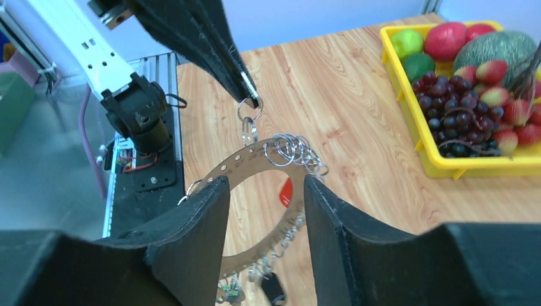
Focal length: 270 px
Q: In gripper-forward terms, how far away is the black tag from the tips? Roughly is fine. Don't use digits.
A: one centimetre
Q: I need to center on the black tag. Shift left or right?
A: right
